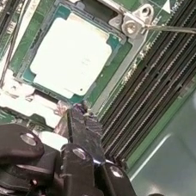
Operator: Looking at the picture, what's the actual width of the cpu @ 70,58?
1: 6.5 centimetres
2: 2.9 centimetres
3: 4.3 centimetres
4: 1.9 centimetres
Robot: 3
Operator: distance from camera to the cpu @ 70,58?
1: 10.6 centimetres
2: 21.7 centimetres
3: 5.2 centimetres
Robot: 2
